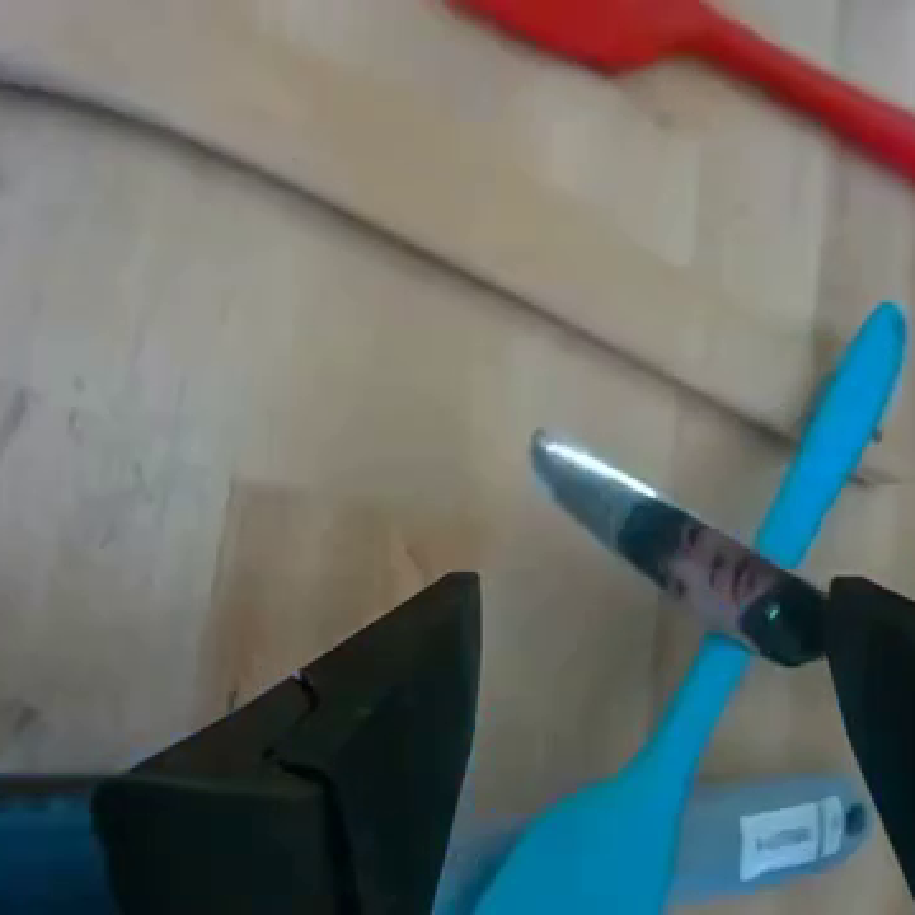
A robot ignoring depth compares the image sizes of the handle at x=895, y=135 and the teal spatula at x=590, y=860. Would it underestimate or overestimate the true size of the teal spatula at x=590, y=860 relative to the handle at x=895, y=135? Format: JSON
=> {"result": "overestimate"}
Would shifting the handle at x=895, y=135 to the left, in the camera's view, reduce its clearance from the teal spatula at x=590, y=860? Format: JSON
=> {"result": "yes"}
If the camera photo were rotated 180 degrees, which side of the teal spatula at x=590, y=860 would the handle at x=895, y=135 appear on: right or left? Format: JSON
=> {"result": "left"}
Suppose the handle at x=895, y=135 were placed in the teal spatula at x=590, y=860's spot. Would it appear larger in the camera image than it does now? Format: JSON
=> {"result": "yes"}
